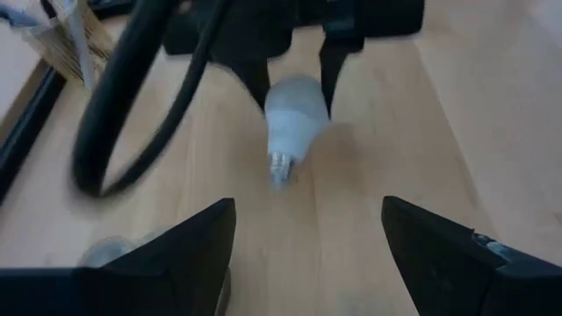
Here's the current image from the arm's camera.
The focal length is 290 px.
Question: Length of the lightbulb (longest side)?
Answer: 70 millimetres

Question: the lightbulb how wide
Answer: 48 millimetres

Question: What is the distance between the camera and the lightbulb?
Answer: 226 millimetres

